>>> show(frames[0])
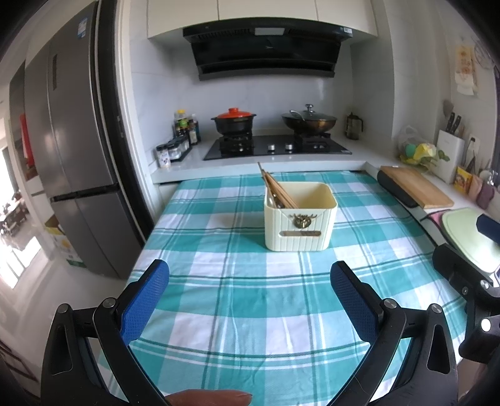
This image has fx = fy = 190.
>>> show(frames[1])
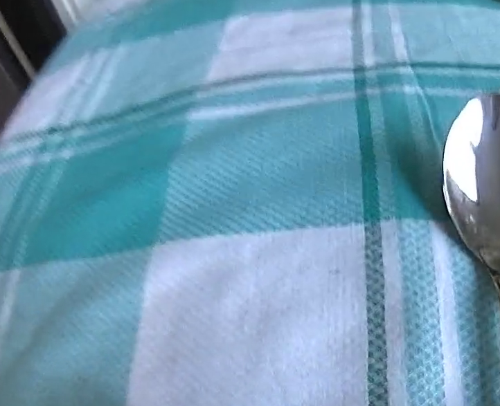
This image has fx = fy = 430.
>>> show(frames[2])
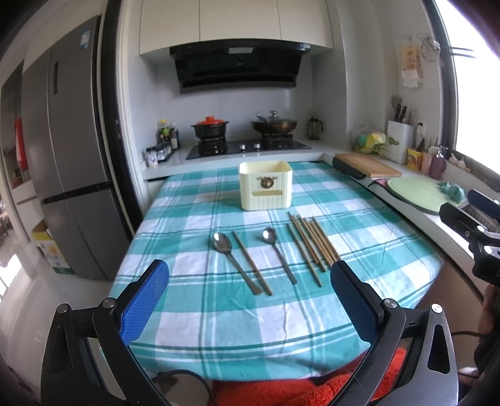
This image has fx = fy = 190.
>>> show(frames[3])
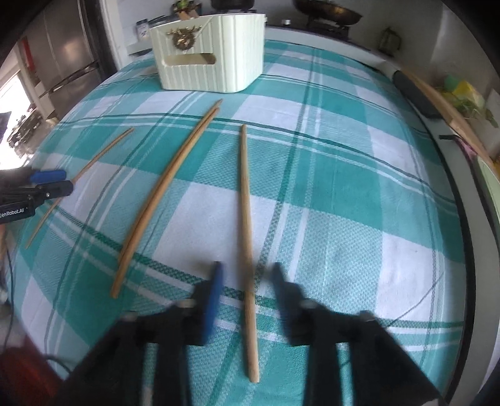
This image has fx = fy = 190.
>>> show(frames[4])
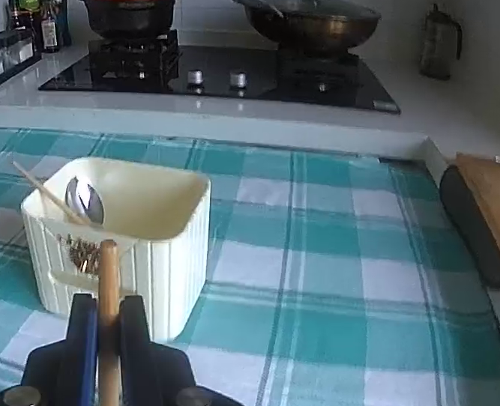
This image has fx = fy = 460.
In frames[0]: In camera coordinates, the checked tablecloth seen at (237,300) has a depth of 35cm.
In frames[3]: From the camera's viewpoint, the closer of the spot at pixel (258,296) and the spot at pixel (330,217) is the spot at pixel (258,296).
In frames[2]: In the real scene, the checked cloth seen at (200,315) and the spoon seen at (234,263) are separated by 15cm, point to point.
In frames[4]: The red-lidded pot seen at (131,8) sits 92cm from the camera.
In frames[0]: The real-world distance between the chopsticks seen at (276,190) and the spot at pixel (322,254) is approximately 19cm.
